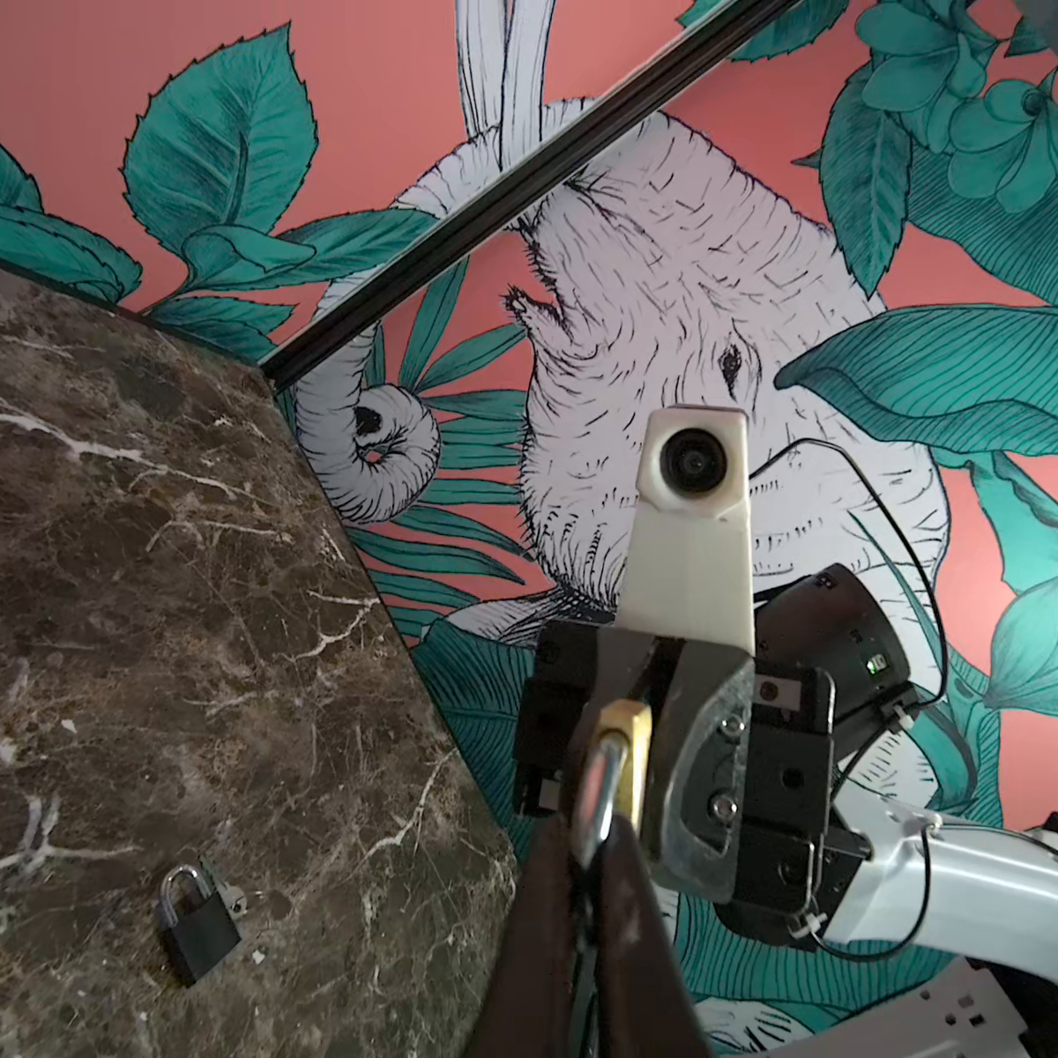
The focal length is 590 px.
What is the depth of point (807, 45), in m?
0.70
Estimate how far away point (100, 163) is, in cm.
45.9
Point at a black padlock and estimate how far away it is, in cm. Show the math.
Position in the image: (197, 935)
Edge pixels: (170, 872), (213, 966)
Size in pixels = √((213 - 170)² + (966 - 872)²) = 103 px
Real size ≈ 5.1 cm
Distance = focal length × real size / size in pixels = 590 × 5.1 / 103 = 29.2 cm
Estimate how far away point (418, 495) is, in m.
0.76
